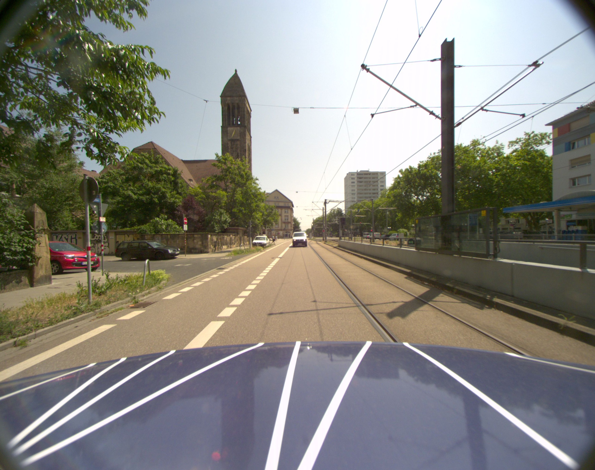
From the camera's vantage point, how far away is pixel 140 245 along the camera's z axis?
51.9 ft

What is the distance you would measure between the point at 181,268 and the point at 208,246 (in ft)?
24.8

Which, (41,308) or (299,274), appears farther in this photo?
(299,274)

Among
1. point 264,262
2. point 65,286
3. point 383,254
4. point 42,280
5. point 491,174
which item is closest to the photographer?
point 42,280

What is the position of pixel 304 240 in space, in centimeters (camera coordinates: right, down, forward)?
(72, 37, 2710)

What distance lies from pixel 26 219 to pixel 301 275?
30.4 ft

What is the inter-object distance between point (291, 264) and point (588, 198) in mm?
32643

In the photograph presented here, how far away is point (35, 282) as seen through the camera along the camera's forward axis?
6686mm

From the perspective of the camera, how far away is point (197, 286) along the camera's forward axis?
735 cm

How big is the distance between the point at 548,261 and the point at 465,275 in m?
9.37

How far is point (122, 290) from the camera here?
21.2 ft

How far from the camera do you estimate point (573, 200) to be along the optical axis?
902 inches

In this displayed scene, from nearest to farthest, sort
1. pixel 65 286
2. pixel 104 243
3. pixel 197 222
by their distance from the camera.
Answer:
pixel 65 286, pixel 104 243, pixel 197 222

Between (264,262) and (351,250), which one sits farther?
(351,250)

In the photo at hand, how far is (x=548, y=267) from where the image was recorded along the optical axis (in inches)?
407

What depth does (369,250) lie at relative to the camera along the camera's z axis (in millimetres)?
13133

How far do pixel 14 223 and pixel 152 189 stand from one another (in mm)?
18755

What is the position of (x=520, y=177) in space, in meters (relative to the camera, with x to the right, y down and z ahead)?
(40.76, -10.95, 38.48)

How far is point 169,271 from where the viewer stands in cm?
1106

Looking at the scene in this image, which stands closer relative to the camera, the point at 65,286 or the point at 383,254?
the point at 65,286

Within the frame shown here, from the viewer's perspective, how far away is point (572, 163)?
3167 cm

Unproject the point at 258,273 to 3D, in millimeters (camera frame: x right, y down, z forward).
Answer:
(-1819, 1641, 9530)

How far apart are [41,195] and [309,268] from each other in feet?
98.3
